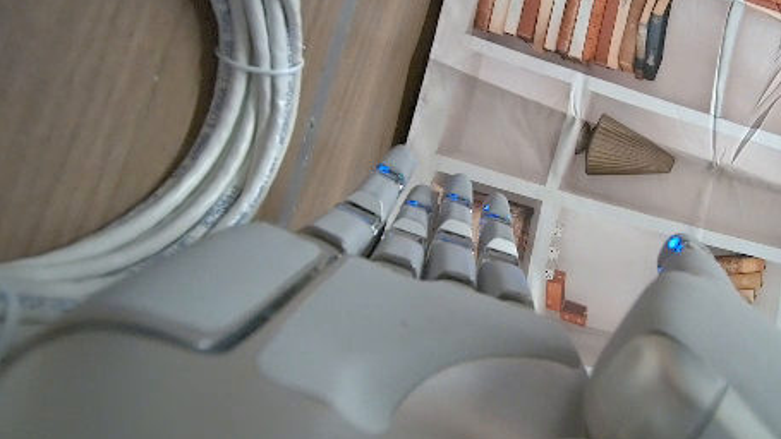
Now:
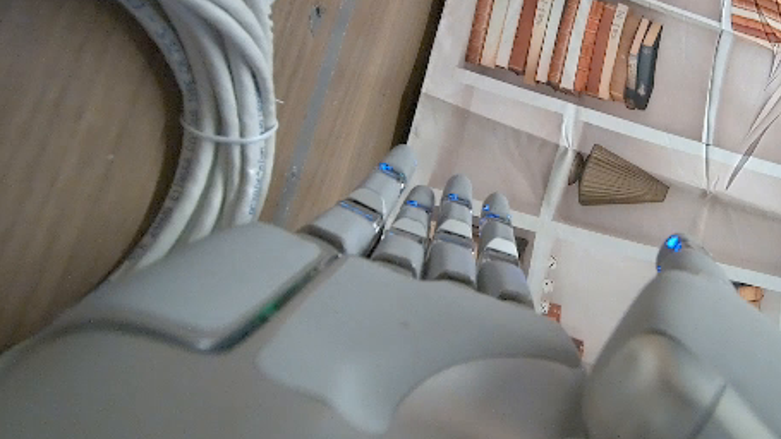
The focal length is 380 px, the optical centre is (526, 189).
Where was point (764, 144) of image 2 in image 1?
[772, 117]
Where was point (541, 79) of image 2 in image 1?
[549, 47]
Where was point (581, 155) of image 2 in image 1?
[588, 124]
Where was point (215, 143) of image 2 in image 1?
[248, 73]
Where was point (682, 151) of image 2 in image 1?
[689, 123]
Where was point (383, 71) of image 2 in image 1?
[395, 33]
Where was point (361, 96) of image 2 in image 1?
[374, 57]
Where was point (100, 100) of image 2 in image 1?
[147, 20]
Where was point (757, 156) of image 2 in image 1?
[764, 129]
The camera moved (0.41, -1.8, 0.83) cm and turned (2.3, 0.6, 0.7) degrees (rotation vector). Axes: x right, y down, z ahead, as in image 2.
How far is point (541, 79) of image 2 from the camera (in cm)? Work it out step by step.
Match in image 1: (549, 47)
Lens distortion: small, but non-square pixels can throw off triangulation
Depth ≈ 49.8 cm
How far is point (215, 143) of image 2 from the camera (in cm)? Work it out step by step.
Match in image 1: (248, 73)
Lens distortion: small, but non-square pixels can throw off triangulation
Depth ≈ 13.5 cm
